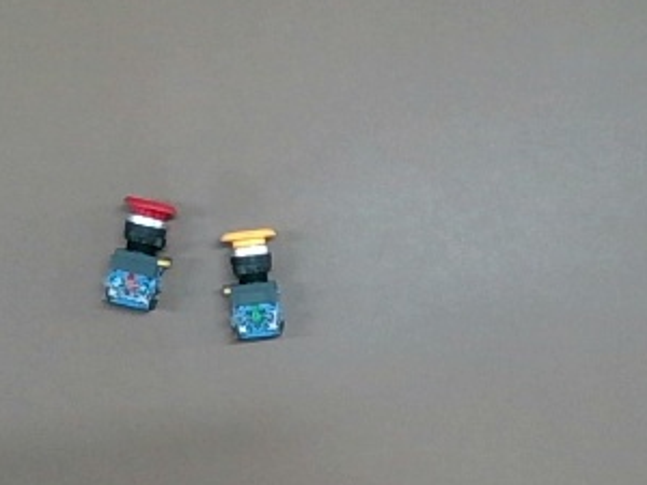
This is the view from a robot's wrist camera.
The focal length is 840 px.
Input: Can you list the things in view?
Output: There is a red-capped push-button switch, a yellow-capped push-button switch and the grey surface they lie on.
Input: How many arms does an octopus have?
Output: Eight arms
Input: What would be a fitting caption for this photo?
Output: Two push-button switches lie on a plain grey surface.
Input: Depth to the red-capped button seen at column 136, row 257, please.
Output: 59.2 cm
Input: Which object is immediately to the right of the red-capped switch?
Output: The yellow-capped switch
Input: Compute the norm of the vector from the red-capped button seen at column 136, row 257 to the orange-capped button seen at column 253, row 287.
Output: 8.5 cm
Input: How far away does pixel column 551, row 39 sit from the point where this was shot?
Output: 63.4 cm
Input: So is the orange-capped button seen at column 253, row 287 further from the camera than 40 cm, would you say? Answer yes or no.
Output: Yes
